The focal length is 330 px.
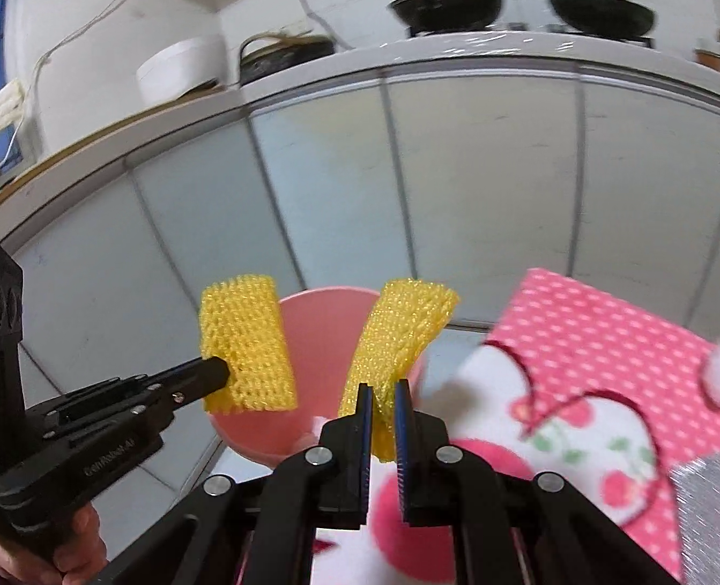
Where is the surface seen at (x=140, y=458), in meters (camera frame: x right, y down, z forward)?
(-0.081, 0.058, 0.089)

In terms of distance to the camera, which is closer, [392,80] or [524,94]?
[524,94]

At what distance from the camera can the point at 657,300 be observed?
573 mm

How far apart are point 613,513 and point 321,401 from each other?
0.400m

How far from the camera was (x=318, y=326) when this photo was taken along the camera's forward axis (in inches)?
16.29

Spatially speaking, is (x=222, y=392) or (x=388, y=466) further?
(x=388, y=466)

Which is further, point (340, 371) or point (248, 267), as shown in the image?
point (248, 267)

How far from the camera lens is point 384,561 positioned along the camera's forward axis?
6.05 inches

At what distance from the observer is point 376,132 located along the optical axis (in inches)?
26.09

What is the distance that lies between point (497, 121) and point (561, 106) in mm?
136

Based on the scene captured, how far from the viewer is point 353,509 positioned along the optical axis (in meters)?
0.063

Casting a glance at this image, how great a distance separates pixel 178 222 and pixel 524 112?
0.735 m

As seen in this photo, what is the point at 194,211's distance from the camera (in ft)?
2.172

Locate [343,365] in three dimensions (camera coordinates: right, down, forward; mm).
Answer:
(-23, 99, 445)

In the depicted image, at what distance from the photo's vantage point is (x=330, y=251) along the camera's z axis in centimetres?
93.0

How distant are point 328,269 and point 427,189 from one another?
401mm

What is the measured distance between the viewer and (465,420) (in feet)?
0.731
